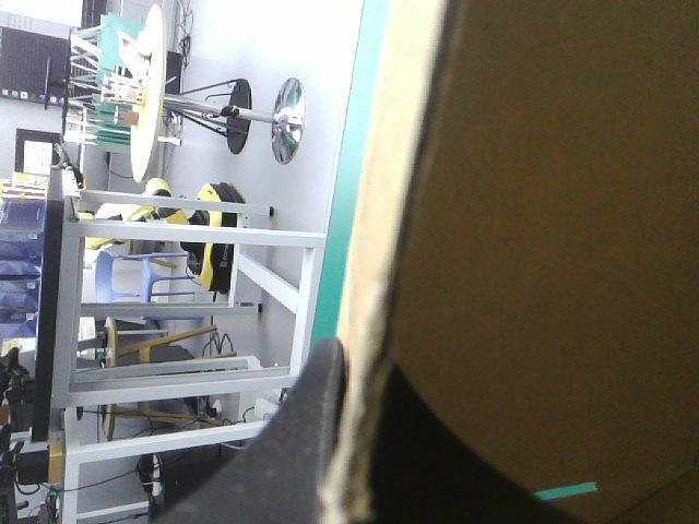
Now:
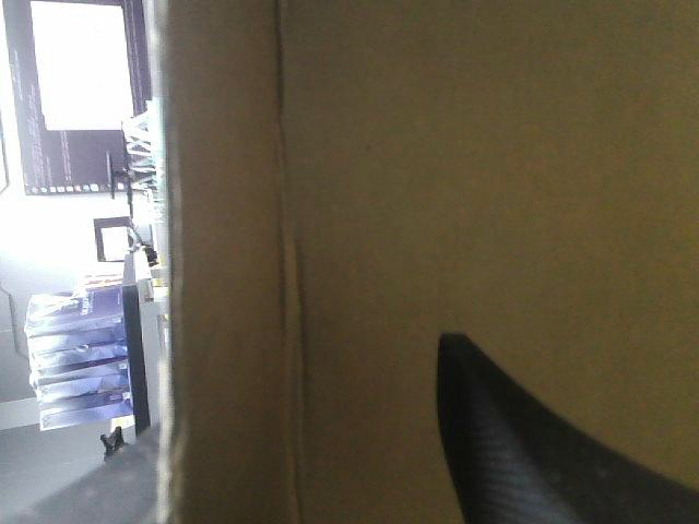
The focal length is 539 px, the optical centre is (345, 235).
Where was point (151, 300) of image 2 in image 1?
[76, 220]
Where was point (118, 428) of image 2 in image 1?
[14, 349]
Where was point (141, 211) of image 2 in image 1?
[72, 129]
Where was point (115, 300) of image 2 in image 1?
[33, 215]
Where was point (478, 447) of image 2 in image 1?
on the gripper
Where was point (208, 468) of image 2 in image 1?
on the gripper
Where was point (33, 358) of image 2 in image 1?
out of view
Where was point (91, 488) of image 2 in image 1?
on the gripper
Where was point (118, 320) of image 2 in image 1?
[34, 236]
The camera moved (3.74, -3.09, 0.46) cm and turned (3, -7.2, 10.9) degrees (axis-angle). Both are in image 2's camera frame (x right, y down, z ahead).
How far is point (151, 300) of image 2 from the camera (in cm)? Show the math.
Same point in image 1: (76, 220)
Lens distortion: small
With the camera's turn undone = (76, 220) rotated by (-3, 7.2, -10.9) degrees = (160, 291)
Shift in x = 160 − 151 = 9 px, too small to triangulate
Estimated depth ≈ 196.7 cm
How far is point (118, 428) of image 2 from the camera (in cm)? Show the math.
Same point in image 1: (14, 349)
Lens distortion: small
With the camera's turn undone = (14, 349) rotated by (-3, 7.2, -10.9) degrees = (125, 422)
Shift in x = 125 − 118 = 7 px, too small to triangulate
Estimated depth ≈ 257.4 cm
